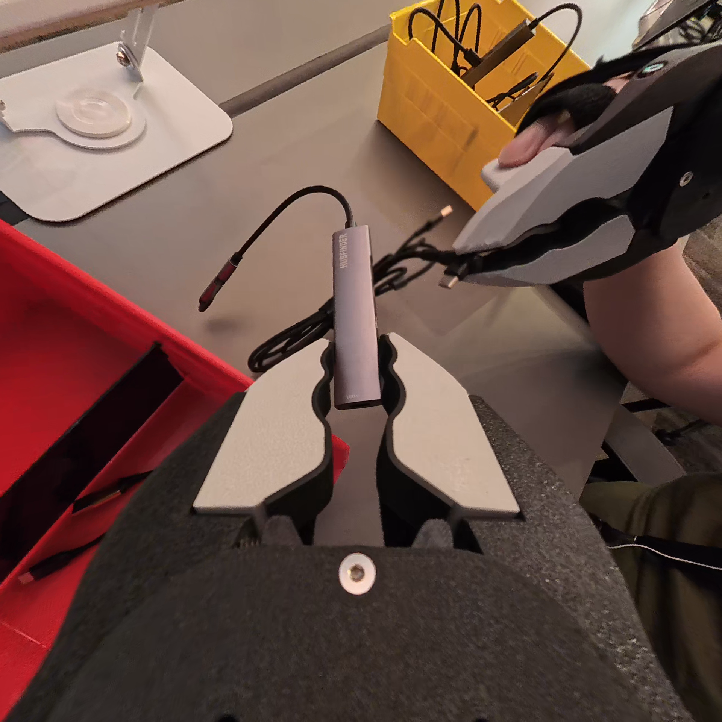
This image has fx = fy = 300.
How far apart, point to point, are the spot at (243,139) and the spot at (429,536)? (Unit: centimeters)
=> 44.1 centimeters.
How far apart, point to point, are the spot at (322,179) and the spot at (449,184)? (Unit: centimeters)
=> 17.3 centimeters.
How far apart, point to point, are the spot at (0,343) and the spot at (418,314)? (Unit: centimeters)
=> 36.5 centimeters.
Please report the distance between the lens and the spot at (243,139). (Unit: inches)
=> 13.9 inches.
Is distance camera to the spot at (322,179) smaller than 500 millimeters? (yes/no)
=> Yes.
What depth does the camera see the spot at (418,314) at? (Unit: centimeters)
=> 34.3 centimeters.
